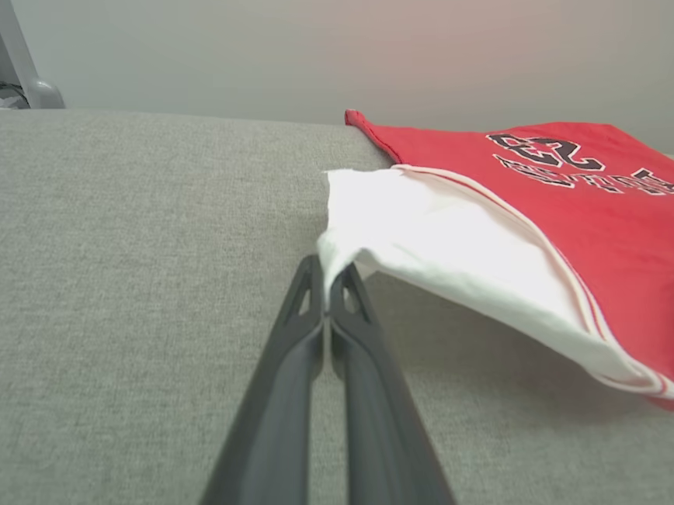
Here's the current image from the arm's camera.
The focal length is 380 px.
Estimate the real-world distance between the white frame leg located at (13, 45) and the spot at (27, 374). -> 52.6 cm.
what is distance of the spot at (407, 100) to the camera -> 54.1 cm.
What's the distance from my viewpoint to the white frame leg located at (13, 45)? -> 43.9 cm.
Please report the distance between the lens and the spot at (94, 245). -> 18.4 cm.
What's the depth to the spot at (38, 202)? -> 19.8 cm.
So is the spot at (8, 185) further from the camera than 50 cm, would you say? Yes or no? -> No.
